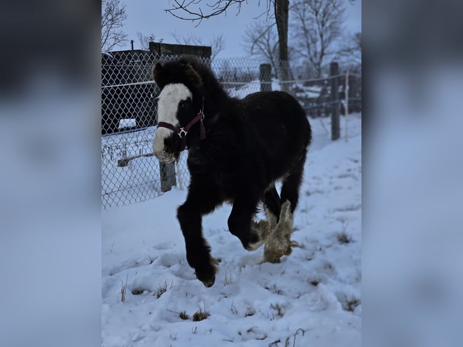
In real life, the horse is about 1.30 meters long.
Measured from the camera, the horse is 2.83 meters away.
